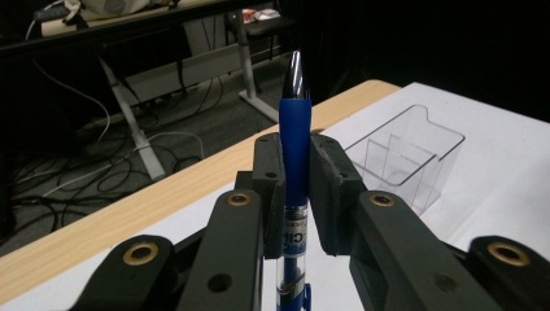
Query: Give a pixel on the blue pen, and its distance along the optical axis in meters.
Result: column 295, row 122, 0.10 m
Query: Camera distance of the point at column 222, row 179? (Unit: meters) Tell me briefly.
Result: Estimated at 0.43 m.
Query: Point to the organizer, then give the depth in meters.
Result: column 406, row 156, 0.33 m
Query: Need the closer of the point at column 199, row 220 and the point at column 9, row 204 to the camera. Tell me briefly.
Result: The point at column 199, row 220, it seems.
